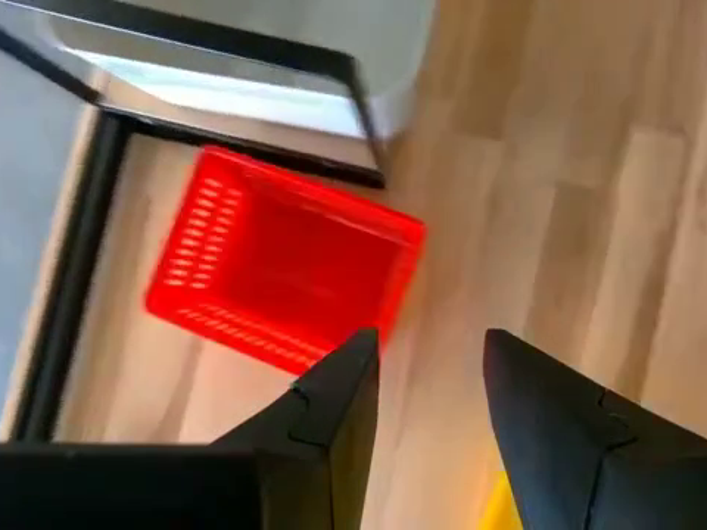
(1) Tell me how far into the scene point (449, 55) sits, measured from the camera. (Unit: millimeters) Just the number.
Solution: 345
(2) i need the depth for point (170, 71)
(Unit: millimeters) Just the number.
Solution: 251
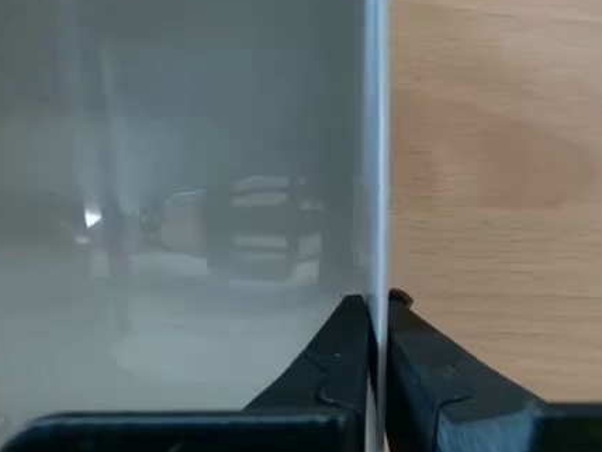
(3) Tell me how far into the scene point (20, 176) sits, measured from the camera. (Unit: millimeters) Just the number.
Solution: 148
(4) i need the depth for point (90, 155)
(Unit: millimeters) Just the number.
Solution: 142
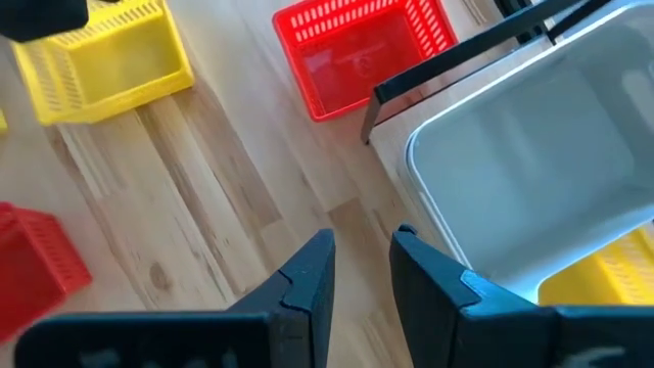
(5) Tell me how far into the scene point (60, 255) sits, measured from the camera. (Unit: millimeters) Just the number.
Solution: 336
(6) i need the depth for point (162, 60)
(Unit: millimeters) Just the number.
Solution: 372
